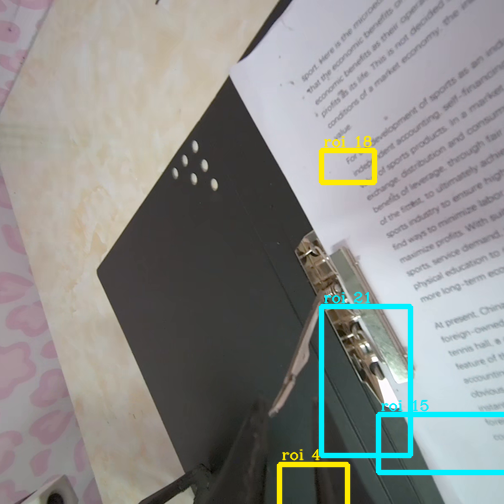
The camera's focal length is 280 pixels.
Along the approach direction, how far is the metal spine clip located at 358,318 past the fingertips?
6.1 centimetres
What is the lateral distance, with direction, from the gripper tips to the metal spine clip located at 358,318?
4.1 centimetres right
